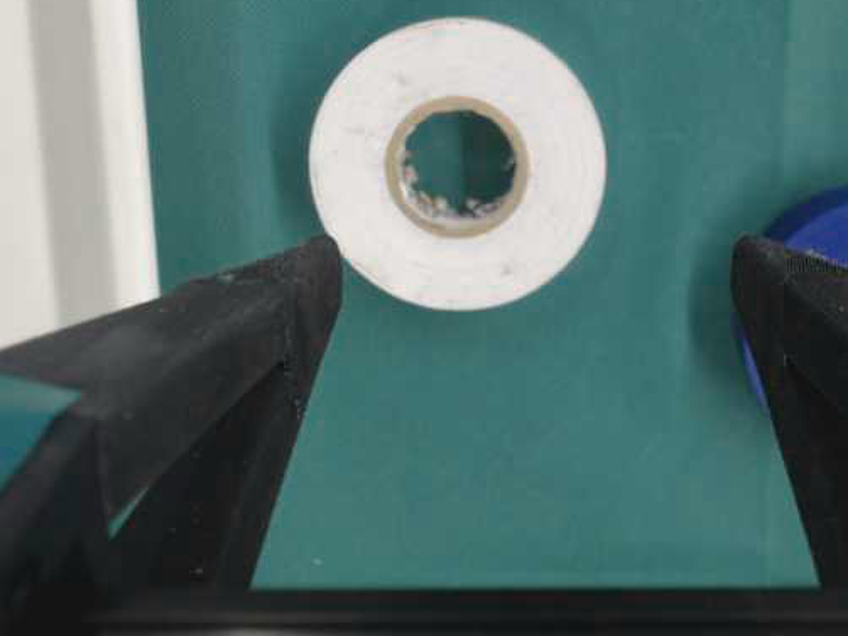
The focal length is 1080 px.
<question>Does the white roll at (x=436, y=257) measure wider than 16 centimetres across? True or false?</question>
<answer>False.</answer>
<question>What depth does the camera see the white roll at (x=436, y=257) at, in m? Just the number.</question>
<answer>0.283</answer>
